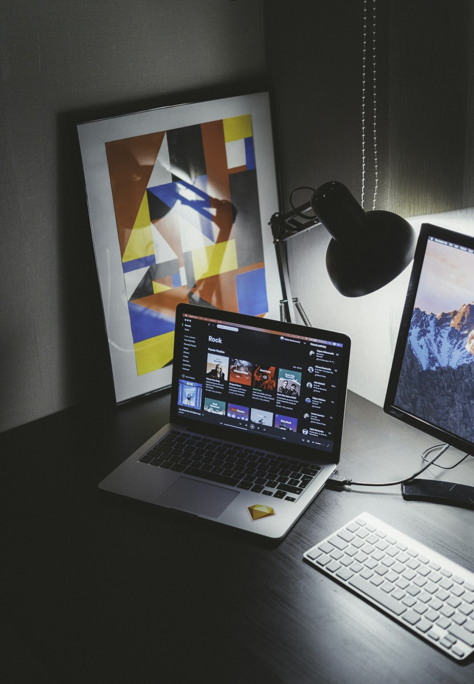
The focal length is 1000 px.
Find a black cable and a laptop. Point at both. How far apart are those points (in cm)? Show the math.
Black cable: at (349, 482), depth ≈ 152.0 cm
Laptop: at (244, 422), depth ≈ 160.3 cm
Difference in the image plane ≈ 17.9 cm
Depth difference = 160.3 - 152.0 = 8.3 cm
Straight-line distance = sqrt(difference in the image plane^2 + depth difference^2) = sqrt(17.9^2 + 8.3^2) = 19.7 cm
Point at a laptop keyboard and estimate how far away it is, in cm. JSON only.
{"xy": [232, 464], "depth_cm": 155.1}
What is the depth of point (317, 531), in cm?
143.8
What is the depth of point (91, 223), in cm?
166.5
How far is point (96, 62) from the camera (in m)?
1.642
